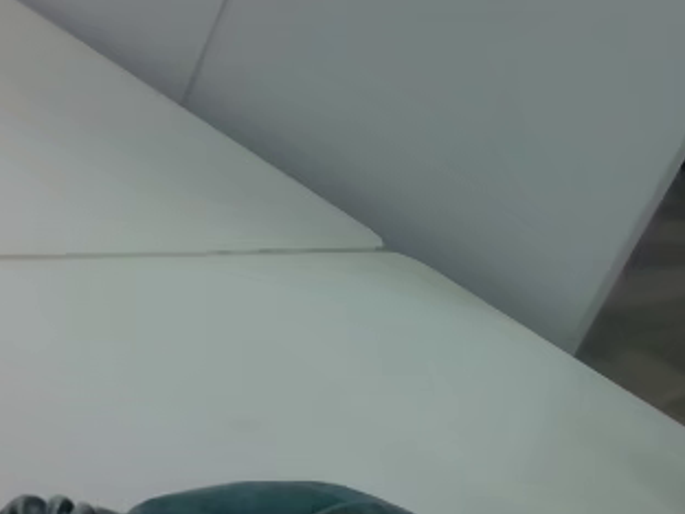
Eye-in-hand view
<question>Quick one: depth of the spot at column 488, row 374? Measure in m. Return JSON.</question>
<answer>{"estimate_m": 0.787}</answer>
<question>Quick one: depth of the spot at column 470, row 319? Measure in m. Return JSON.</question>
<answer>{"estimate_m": 0.879}</answer>
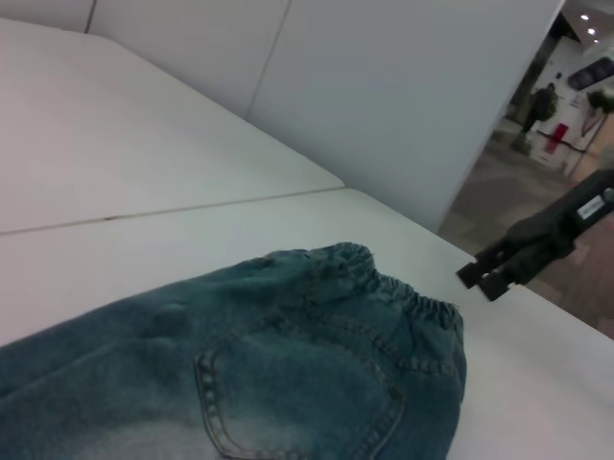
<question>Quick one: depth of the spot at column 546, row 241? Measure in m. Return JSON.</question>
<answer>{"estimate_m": 0.568}</answer>
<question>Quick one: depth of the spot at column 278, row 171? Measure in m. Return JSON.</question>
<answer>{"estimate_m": 0.811}</answer>
